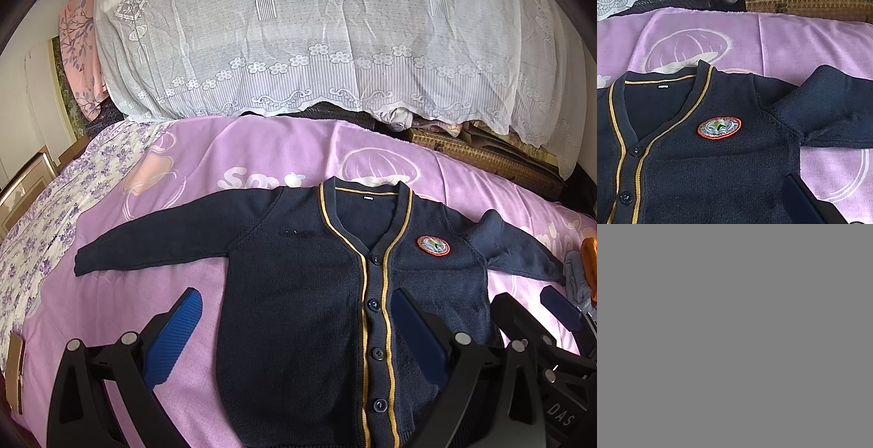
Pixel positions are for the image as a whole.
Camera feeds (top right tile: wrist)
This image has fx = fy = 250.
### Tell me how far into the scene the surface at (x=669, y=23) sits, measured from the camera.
50.7 cm

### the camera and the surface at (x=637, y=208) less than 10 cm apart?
no

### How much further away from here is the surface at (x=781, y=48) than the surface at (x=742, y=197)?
15.3 cm

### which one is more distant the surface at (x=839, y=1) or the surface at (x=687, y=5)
the surface at (x=687, y=5)

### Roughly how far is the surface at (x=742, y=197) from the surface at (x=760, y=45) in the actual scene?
25.7 cm

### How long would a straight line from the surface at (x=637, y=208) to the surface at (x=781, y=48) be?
31.0 cm

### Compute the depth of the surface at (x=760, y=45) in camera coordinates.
40.6 cm

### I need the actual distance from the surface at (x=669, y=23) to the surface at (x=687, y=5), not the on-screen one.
15.3 cm

